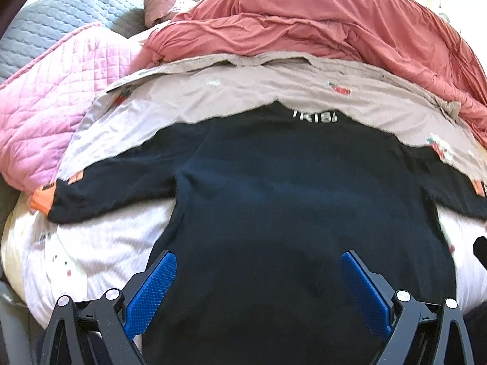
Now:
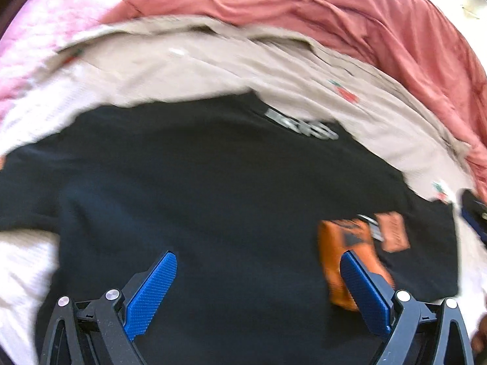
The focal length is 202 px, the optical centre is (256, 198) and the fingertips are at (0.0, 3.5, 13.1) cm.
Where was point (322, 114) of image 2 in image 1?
[326, 107]
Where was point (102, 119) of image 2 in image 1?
[181, 130]
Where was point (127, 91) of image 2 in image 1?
[190, 114]
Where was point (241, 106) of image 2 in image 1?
[273, 111]
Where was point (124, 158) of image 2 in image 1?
[208, 149]
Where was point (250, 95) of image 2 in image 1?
[276, 104]
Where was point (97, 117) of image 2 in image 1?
[176, 130]
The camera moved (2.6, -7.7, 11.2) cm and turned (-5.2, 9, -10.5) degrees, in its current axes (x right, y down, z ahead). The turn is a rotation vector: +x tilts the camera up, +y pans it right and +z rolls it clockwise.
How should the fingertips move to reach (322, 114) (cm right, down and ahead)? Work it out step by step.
Match in image 1: (326, 107)
Lens distortion: too large to triangulate
Depth by eye ≈ 26.0 cm
Right of the camera ≈ 9.5 cm
Down from the camera ≈ -12.0 cm
Offset = (right, down, depth) - fingertips = (9.5, -12.0, 26.0) - (0.0, 3.5, 13.1) = (9.5, -15.5, 12.9) cm
Would closing now pinch that exact spot? no
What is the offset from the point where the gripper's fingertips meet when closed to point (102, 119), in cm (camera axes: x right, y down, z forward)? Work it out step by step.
Match in image 1: (181, 130)
Lens distortion: too large to triangulate
Depth by eye ≈ 16.0 cm
Right of the camera ≈ -16.9 cm
Down from the camera ≈ -8.7 cm
Offset = (right, down, depth) - fingertips = (-16.9, -8.7, 16.0) - (0.0, 3.5, 13.1) = (-16.9, -12.2, 2.9) cm
Would closing now pinch that exact spot? no
